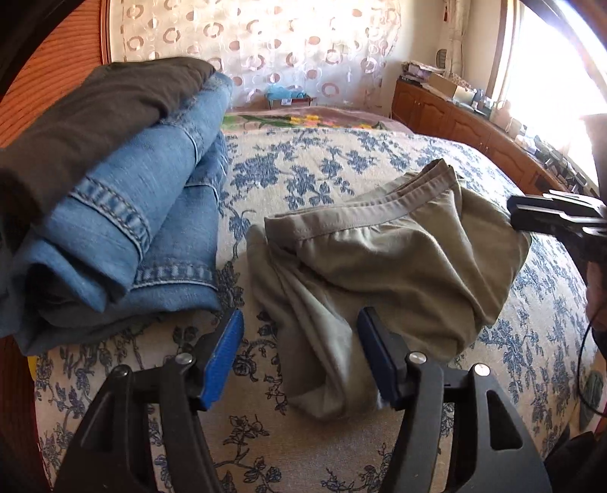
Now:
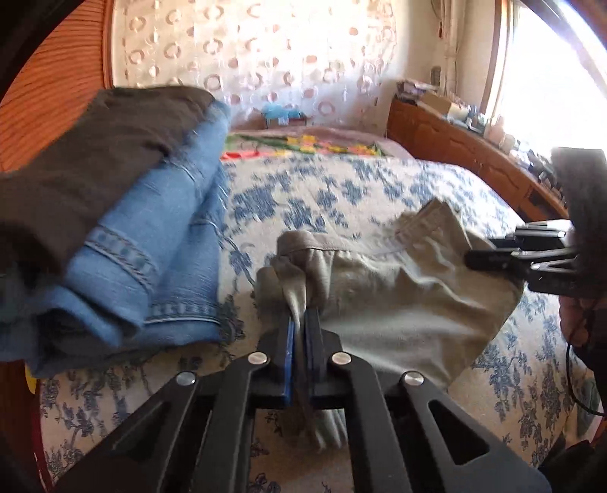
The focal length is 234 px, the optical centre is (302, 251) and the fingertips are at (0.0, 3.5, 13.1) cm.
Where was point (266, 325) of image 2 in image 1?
[267, 292]
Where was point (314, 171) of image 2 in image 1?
[318, 141]
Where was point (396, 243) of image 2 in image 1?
[401, 207]
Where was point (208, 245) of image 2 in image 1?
[206, 206]
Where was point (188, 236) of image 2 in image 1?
[185, 197]
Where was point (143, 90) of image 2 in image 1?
[141, 63]
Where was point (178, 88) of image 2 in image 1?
[177, 59]
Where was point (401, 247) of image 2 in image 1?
[405, 211]
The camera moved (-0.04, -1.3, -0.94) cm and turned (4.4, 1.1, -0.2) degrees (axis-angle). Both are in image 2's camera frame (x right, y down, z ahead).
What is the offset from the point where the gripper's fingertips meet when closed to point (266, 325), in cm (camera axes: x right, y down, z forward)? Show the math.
Same point in image 1: (267, 292)
Lens distortion: too large to triangulate
Depth by eye ≈ 13.7 cm
Right of the camera ≈ -2.2 cm
Down from the camera ≈ 4.5 cm
Offset = (right, down, depth) - fingertips = (-2.2, 4.5, 13.7) - (0.0, 3.5, 13.1) = (-2.2, 1.0, 0.6) cm
Is that point where the fingertips would close? maybe
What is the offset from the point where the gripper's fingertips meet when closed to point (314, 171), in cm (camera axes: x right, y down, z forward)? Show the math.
Same point in image 1: (318, 141)
Lens distortion: small
Without the rotation = (318, 141) rotated by (-4.4, -1.1, 0.2) degrees = (313, 162)
Parallax in y = 162 - 171 = -9 px, too small to triangulate
Depth by eye ≈ 29.2 cm
Right of the camera ≈ 1.6 cm
Down from the camera ≈ -10.5 cm
Offset = (right, down, depth) - fingertips = (1.6, -10.5, 29.2) - (0.0, 3.5, 13.1) = (1.6, -14.0, 16.1) cm
Is that point where the fingertips would close? no
